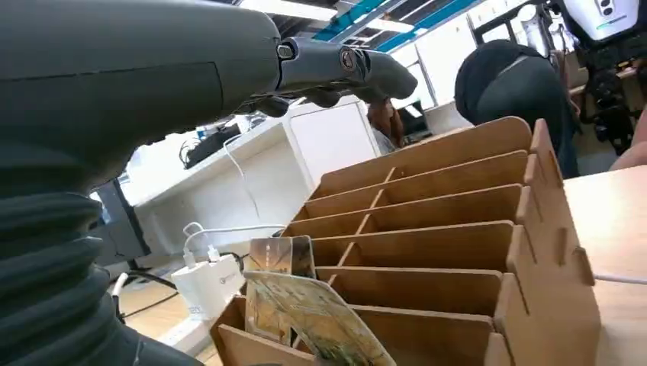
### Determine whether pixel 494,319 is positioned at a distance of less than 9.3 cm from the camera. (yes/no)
No

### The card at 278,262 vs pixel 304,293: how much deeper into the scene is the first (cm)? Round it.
10 cm

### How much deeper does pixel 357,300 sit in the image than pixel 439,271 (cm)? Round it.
5 cm

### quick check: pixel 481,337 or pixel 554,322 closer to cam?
Pixel 481,337

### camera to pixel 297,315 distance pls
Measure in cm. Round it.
14 cm

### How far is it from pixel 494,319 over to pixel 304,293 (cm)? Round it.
7 cm

